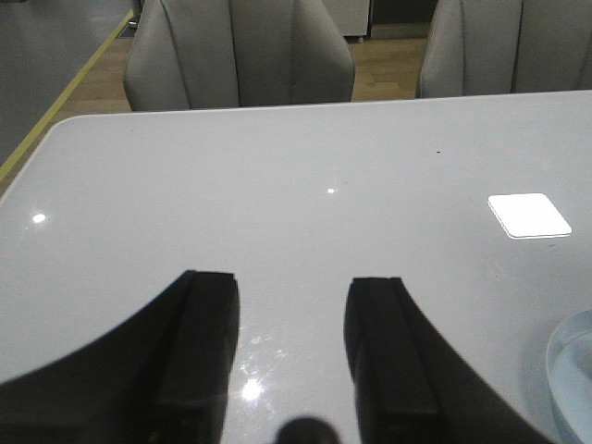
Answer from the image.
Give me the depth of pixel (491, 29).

Roughly 95.0 centimeters

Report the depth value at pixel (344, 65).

Roughly 97.2 centimeters

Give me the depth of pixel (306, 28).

Roughly 99.0 centimeters

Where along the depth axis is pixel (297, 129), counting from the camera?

Roughly 77.1 centimeters

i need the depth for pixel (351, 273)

Roughly 50.4 centimeters

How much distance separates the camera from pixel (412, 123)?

Roughly 77.3 centimeters

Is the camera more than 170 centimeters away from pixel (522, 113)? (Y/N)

N

